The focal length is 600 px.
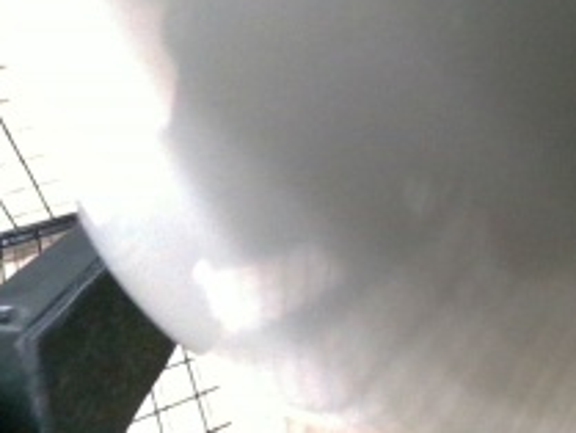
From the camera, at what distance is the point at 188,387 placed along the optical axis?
216 mm

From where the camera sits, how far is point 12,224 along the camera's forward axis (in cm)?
26.7

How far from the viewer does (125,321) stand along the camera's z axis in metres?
0.08

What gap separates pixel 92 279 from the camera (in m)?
0.07

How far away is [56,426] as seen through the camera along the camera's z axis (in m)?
0.07

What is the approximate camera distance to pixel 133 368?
8.3 cm

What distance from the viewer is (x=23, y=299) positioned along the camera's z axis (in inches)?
2.77
